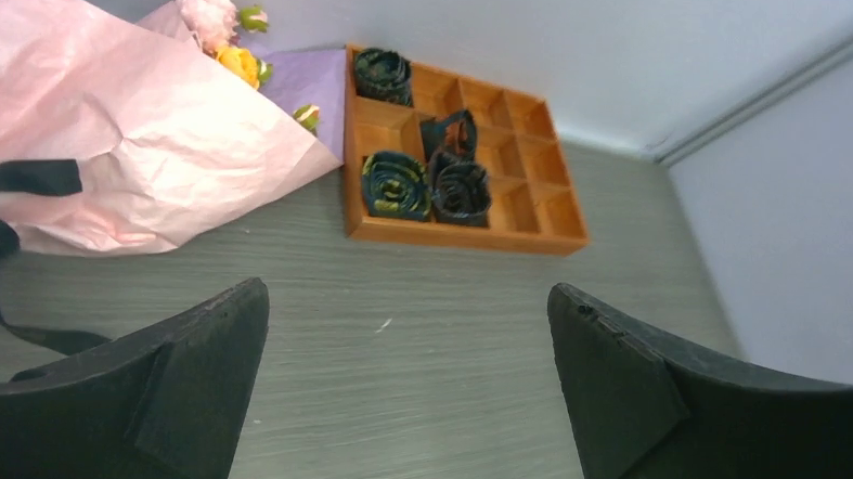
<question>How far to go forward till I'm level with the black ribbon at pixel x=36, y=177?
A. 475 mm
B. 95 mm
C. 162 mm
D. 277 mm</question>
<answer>C</answer>
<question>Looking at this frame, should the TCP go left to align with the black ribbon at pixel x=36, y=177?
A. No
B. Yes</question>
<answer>B</answer>
